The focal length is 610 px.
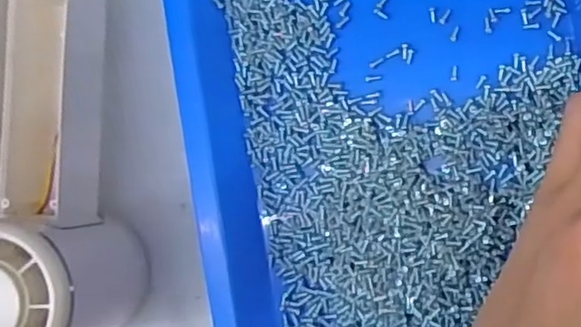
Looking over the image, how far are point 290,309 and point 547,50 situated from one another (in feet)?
0.501

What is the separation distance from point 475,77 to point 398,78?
0.107ft

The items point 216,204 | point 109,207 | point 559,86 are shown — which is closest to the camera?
point 559,86

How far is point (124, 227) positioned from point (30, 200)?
38 mm

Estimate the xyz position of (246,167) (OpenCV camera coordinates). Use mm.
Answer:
(-17, 1, 273)

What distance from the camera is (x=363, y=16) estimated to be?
0.842ft

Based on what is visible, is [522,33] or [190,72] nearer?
[522,33]

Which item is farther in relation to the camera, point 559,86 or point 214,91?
point 214,91

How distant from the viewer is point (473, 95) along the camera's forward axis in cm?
24.1

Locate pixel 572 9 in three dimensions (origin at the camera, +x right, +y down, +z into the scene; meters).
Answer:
(0.111, -0.061, 0.225)

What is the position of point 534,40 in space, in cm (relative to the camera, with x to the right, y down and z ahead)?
(9.7, -4.9, 23.1)

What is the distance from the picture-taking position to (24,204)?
0.914ft

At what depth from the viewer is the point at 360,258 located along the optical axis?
0.839ft

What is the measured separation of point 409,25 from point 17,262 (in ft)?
0.559

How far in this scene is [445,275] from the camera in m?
0.244

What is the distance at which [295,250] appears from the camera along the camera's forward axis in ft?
0.887

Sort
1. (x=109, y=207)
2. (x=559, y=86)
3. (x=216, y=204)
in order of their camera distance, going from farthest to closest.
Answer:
(x=109, y=207)
(x=216, y=204)
(x=559, y=86)

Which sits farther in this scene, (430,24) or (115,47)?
(115,47)

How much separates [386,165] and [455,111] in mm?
36

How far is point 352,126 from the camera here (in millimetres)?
258

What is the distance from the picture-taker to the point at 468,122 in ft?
0.793

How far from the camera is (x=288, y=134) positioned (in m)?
0.270

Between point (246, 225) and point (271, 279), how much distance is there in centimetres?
2.6
